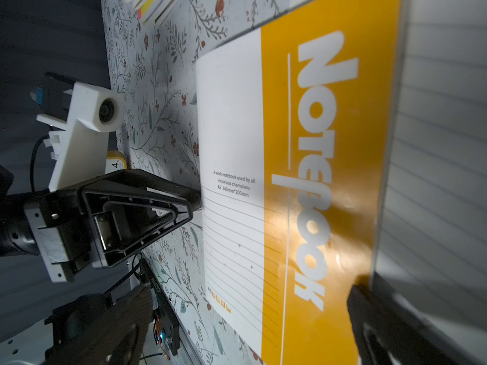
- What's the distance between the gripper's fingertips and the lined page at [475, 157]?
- That's about 96 mm.
